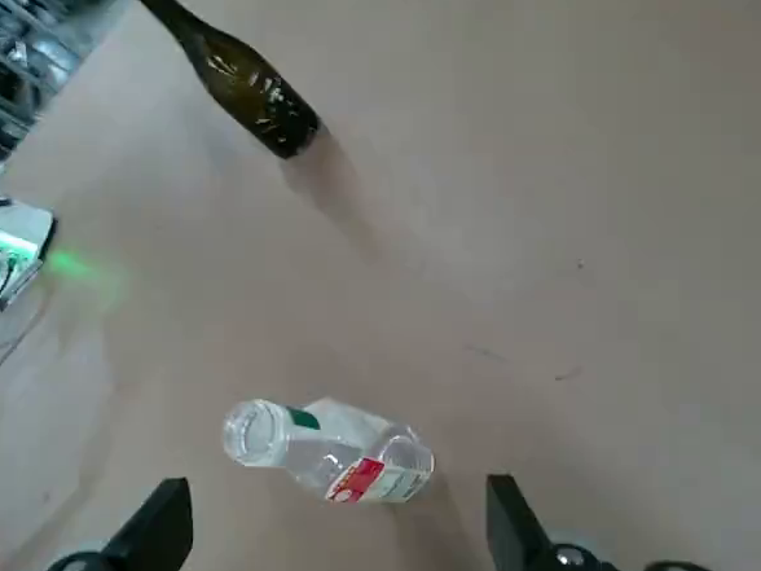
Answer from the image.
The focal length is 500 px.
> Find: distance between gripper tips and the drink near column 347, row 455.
17.3 centimeters
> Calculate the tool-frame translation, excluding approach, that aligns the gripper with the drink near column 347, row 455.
left: 0.7 centimeters, then down: 6.3 centimeters
